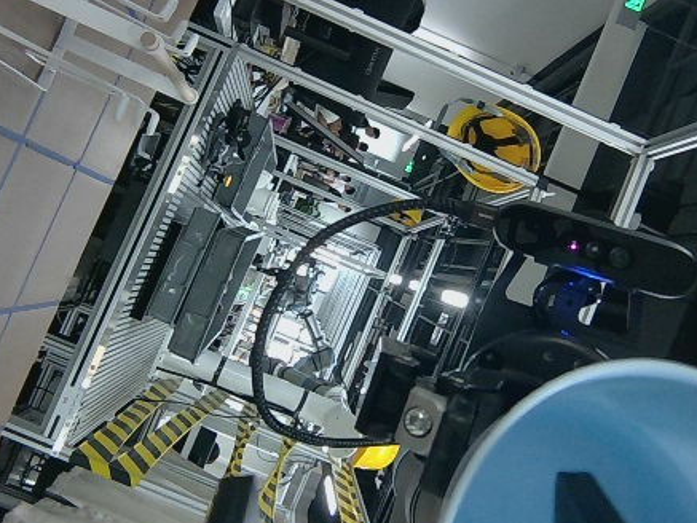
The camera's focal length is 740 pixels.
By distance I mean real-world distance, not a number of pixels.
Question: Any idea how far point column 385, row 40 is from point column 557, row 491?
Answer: 133.0cm

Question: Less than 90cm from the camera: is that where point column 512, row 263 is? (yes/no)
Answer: yes

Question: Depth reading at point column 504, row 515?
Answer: 22.0cm

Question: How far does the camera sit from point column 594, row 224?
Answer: 31.7cm

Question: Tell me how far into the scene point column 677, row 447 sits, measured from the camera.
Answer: 18.3cm

